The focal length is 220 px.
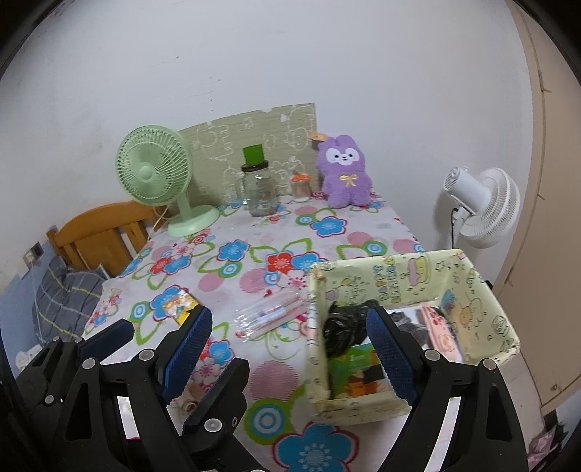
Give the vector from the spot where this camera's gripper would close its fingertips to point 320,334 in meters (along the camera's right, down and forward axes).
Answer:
(0.025, 0.036, 0.049)

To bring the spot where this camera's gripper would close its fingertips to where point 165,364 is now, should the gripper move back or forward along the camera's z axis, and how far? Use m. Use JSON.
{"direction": "back", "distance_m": 0.064}

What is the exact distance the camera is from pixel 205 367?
0.251 metres

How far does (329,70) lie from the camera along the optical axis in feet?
1.592

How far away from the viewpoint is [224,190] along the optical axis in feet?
2.298

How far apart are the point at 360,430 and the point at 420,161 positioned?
30.26 inches

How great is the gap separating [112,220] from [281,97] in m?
0.787

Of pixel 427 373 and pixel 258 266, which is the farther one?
pixel 258 266

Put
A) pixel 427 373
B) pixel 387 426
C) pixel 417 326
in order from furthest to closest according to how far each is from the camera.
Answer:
pixel 417 326 > pixel 387 426 > pixel 427 373

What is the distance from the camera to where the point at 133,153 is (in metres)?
0.397

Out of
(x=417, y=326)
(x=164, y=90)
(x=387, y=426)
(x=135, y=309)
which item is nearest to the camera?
(x=387, y=426)

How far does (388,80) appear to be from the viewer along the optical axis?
0.486 meters

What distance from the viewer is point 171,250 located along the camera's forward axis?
0.525m

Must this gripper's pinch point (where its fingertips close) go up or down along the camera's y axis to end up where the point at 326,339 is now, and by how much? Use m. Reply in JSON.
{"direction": "down", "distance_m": 0.046}

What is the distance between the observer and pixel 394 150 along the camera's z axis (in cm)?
61.5

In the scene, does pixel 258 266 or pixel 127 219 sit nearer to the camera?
pixel 258 266

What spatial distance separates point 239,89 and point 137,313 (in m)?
0.631

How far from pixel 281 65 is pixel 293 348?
27.00 inches

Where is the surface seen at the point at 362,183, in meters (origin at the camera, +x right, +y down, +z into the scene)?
(0.193, -0.172, 0.546)

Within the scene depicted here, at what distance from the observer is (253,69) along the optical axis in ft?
1.594

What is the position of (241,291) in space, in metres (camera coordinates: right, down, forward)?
(-0.079, 0.071, 0.368)

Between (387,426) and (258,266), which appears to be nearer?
(387,426)

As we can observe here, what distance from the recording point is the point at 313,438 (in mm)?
164

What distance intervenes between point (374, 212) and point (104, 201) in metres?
1.008

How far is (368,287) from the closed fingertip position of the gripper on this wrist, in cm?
14.9

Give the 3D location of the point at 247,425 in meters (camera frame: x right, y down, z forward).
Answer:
(-0.045, 0.191, 0.184)

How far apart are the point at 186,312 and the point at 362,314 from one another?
247 mm
